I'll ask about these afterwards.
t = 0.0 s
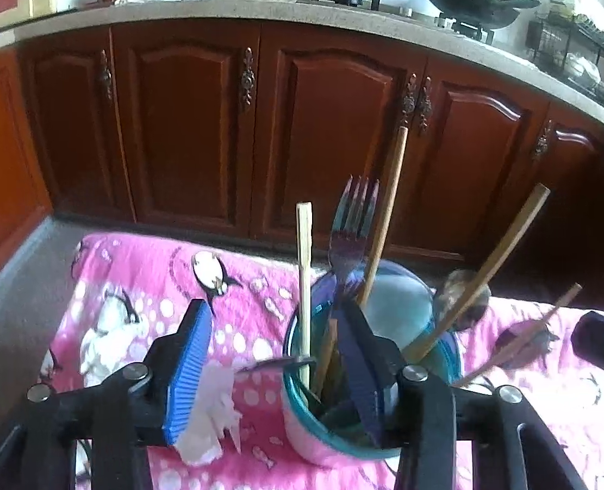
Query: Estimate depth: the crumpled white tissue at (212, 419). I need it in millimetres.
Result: 234
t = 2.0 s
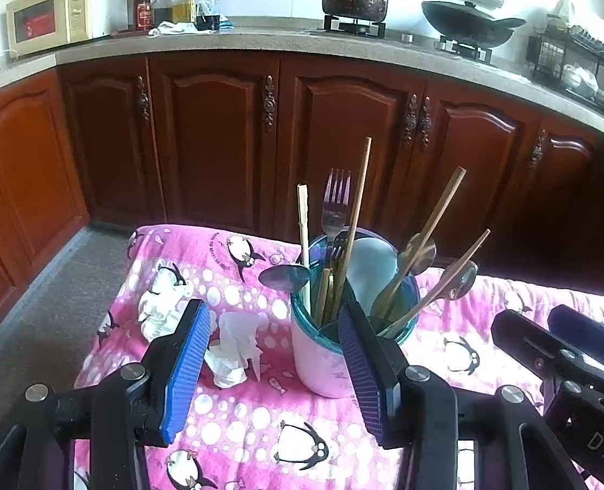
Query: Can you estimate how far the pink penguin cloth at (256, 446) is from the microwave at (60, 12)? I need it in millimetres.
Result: 1502
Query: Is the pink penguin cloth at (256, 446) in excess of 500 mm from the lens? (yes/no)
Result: No.
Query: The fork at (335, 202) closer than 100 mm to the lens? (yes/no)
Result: No.
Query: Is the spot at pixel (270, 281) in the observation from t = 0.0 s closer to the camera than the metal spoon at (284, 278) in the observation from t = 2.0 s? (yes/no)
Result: No.
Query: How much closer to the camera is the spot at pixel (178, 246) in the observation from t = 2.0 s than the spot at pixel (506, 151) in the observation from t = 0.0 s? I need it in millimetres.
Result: 379
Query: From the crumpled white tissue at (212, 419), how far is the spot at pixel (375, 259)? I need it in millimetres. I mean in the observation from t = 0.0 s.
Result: 175
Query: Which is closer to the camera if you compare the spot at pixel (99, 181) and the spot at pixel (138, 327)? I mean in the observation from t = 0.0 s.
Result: spot at pixel (138, 327)
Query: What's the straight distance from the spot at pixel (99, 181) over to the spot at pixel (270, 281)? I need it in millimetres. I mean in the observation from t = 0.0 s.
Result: 932
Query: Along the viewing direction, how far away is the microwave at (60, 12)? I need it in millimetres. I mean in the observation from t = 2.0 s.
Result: 803
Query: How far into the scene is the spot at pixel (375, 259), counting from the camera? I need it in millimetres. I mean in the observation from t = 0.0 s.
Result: 210
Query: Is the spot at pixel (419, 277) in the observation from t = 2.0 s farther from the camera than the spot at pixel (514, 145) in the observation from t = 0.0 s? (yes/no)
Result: No.
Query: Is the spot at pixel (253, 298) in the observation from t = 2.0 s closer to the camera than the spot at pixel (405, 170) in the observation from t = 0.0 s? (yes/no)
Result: Yes.
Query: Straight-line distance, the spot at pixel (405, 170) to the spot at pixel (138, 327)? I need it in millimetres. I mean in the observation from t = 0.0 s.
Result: 798
